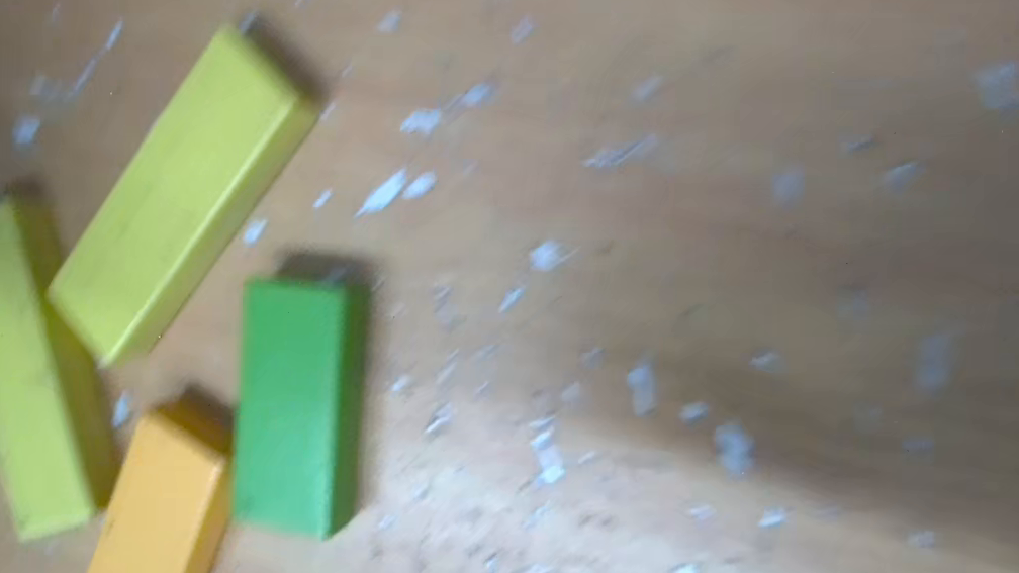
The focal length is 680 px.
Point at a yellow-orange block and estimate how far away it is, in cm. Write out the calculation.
Pixel: (168, 516)
Edges: (108, 507), (217, 546)
Apparent size = sqrt((217 - 108)^2 + (546 - 507)^2) = 116 px
Real size ≈ 3.2 cm
Distance from the camera = focal length * real size / apparent size = 680 * 3.2 / 116 = 18.8 cm
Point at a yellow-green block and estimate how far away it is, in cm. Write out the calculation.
Pixel: (235, 121)
Edges: (81, 338), (274, 66)
Apparent size = sqrt((274 - 81)^2 + (338 - 66)^2) = 334 px
Real size ≈ 9.2 cm
Distance from the camera = focal length * real size / apparent size = 680 * 9.2 / 334 = 18.7 cm
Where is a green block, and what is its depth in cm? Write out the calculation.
Pixel: (302, 353)
Edges: (293, 531), (306, 282)
Apparent size = sqrt((306 - 293)^2 + (531 - 282)^2) = 249 px
Real size ≈ 6.0 cm
Distance from the camera = focal length * real size / apparent size = 680 * 6.0 / 249 = 16.4 cm
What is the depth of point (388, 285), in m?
0.18
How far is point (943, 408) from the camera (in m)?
0.15
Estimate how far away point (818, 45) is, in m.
0.15
